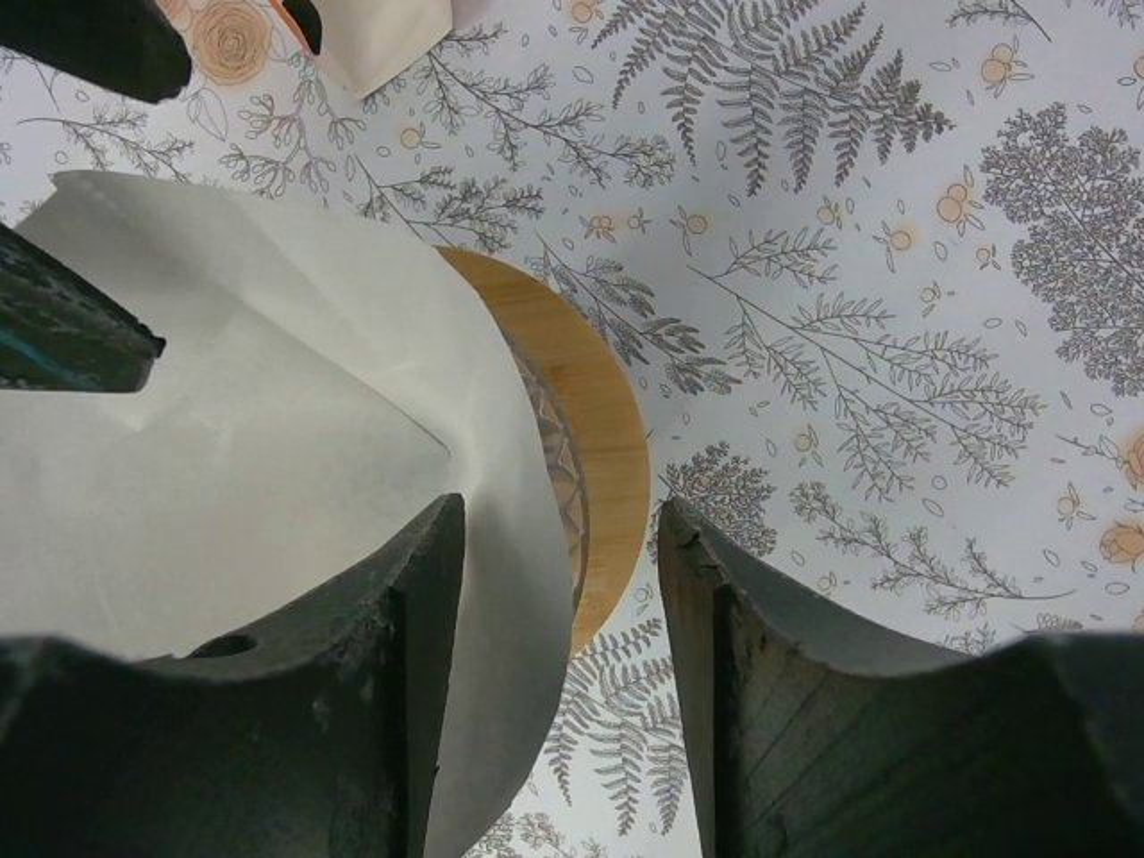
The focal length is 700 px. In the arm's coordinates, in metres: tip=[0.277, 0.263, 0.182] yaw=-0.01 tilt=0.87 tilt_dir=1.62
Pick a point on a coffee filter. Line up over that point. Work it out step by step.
Coffee filter: pixel (269, 447)
Where the gripper would land: (559, 514)
Error right in the picture ~ -0.059 m
Error up in the picture ~ 0.015 m
Picture right, in the arm's axes = (cos(yaw), sin(yaw)) = (cos(-0.01), sin(-0.01)) = (1.000, -0.010)
Picture up, in the arm's axes = (-sin(yaw), cos(yaw)) = (0.010, 1.000)
Move = error right * picture right + error up * picture up = -0.059 * (1.000, -0.010) + 0.015 * (0.010, 1.000) = (-0.059, 0.016) m
New position = tip + move = (0.277, 0.263) + (-0.059, 0.016) = (0.218, 0.279) m
Distance to move = sqrt((-0.059)**2 + 0.016**2) = 0.061 m
Lined up already (within 0.02 m)? 0.061 >= 0.02, so no
